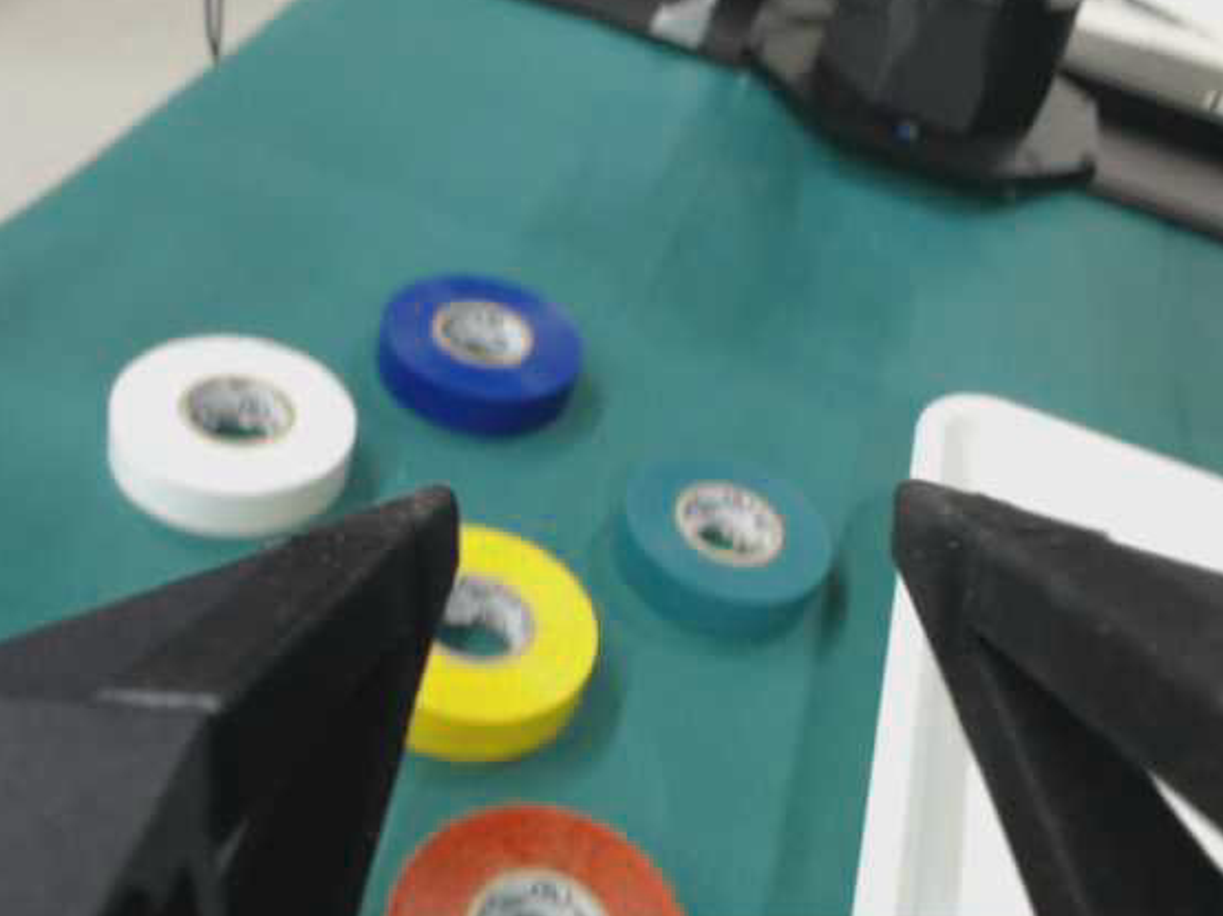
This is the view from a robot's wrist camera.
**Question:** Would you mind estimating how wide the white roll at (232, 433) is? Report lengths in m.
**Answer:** ~0.074 m

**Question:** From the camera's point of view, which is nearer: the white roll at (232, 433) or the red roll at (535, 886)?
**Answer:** the red roll

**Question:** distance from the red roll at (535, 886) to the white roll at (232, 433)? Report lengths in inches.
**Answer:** ~7.8 in

